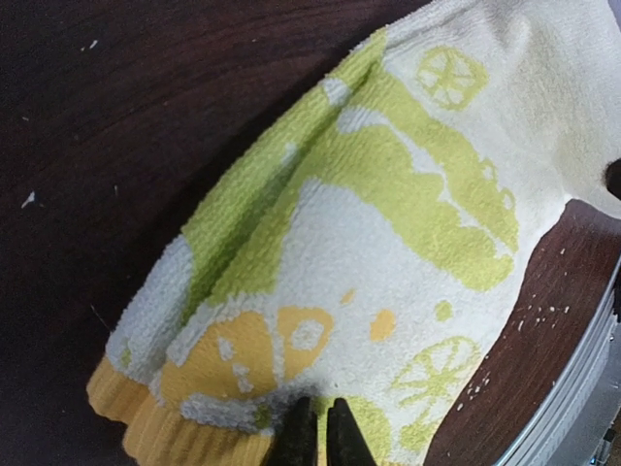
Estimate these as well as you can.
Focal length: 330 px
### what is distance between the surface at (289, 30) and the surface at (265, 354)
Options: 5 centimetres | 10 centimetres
10 centimetres

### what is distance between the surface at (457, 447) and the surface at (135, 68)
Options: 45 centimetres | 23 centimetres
23 centimetres

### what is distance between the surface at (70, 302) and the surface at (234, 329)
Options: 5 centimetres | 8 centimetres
5 centimetres

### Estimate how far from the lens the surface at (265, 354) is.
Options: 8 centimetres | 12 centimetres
8 centimetres

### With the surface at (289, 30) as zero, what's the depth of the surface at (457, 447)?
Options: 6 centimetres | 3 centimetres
6 centimetres

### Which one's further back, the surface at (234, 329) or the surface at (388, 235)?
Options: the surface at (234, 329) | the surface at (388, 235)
the surface at (388, 235)

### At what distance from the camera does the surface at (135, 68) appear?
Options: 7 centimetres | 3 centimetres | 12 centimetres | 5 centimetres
7 centimetres

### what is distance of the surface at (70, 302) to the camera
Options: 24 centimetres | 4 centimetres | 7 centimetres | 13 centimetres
7 centimetres

